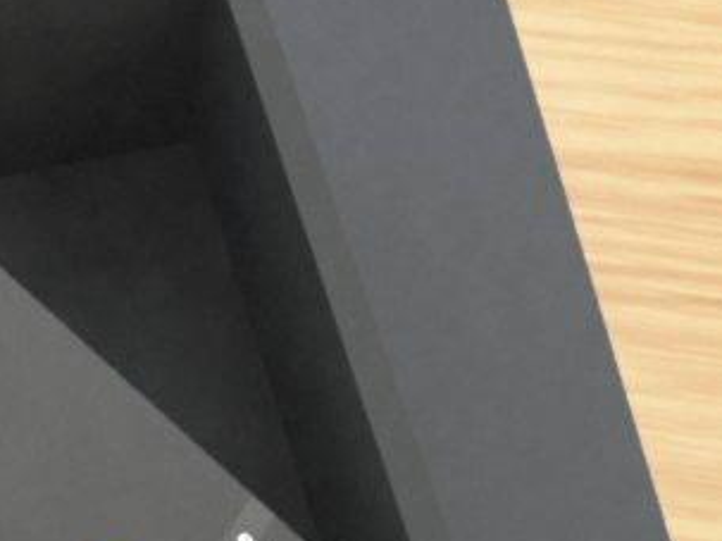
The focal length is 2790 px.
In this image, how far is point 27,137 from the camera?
61.3cm

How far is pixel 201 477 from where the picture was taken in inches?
19.59

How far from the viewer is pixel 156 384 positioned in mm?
600

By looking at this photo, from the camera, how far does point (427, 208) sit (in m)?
0.635

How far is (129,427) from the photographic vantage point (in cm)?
49.2

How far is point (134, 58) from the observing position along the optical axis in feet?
1.965

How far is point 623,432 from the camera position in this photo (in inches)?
24.01
